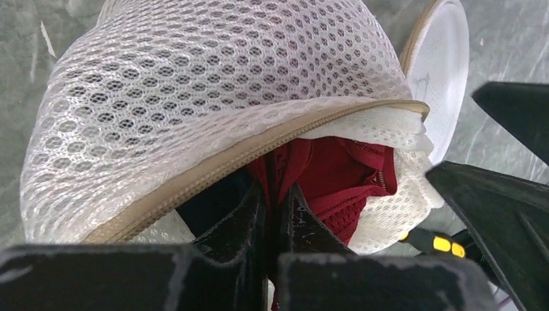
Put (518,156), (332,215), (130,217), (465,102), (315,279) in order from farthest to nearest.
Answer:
(518,156) → (465,102) → (332,215) → (130,217) → (315,279)

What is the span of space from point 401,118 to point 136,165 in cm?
10.4

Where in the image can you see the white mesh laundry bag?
(222,73)

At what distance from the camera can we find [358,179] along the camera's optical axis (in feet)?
0.556

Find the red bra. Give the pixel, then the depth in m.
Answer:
(339, 184), 0.164 m

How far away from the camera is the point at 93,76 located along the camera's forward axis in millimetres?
108

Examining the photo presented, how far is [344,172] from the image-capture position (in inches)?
6.45

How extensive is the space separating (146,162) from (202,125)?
0.020 m

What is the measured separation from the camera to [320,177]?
0.157 m

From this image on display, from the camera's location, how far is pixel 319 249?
0.076 meters

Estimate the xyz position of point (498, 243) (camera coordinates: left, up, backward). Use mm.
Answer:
(-93, -37, -136)

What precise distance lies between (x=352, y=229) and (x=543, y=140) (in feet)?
0.367

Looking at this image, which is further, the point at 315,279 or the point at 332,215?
the point at 332,215

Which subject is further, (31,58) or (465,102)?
(465,102)

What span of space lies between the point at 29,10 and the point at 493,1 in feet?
1.172

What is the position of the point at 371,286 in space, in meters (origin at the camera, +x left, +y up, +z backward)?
(-0.009, -0.012, -0.032)

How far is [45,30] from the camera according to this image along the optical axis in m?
0.177

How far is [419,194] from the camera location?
193mm

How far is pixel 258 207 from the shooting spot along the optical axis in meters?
0.108
